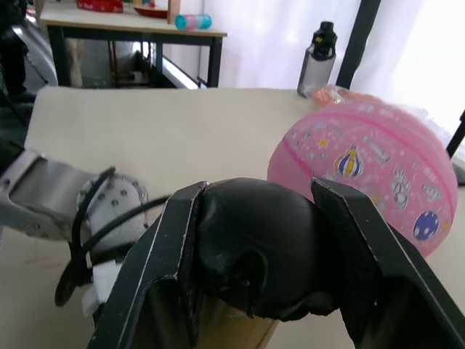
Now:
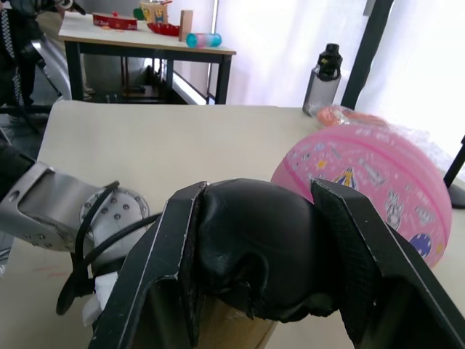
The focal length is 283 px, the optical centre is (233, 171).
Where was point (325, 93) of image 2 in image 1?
[320, 73]
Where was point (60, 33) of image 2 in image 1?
[42, 16]
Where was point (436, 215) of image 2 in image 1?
[443, 192]
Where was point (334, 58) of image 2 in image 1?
[329, 36]
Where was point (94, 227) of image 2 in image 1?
[91, 214]
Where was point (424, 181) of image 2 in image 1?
[431, 157]
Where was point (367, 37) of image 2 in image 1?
[361, 14]
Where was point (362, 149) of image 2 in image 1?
[366, 126]
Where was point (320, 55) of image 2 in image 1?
[315, 34]
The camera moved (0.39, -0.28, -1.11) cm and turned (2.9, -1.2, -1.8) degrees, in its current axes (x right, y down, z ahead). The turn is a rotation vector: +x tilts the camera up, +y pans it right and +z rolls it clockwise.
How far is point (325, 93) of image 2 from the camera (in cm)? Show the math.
Match in image 1: (320, 73)
Lens distortion: small
With the camera's turn undone = (320, 73) rotated by (-2.9, 1.2, 1.8) degrees = (328, 91)
Parallax in x = 328 - 325 = 3 px, too small to triangulate
Estimated depth ~ 79.1 cm
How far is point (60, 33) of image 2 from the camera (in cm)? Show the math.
Match in image 1: (42, 16)
Lens distortion: small
With the camera's turn undone = (42, 16) rotated by (-2.9, 1.2, 1.8) degrees = (60, 31)
Parallax in y = 31 - 33 = -2 px, too small to triangulate
Estimated depth ~ 118.0 cm
